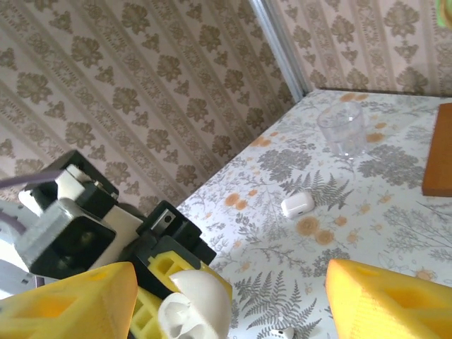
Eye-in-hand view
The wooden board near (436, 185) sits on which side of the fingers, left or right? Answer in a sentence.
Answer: Aligning the TCP with the wooden board near (436, 185) requires a shift to the right.
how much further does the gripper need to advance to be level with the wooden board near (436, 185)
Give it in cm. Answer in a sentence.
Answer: The approach-axis offset between the TCP and the wooden board near (436, 185) is 27.8 cm.
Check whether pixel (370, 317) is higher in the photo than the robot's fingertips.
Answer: No.
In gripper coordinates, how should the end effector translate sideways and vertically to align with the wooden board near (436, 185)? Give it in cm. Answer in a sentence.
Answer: To line the gripper up with the wooden board near (436, 185) in its own frame, it should move 30.5 cm to the right and 11.7 cm down.
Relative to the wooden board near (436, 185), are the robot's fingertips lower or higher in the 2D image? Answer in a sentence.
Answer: The robot's fingertips are lower in the 2D image.
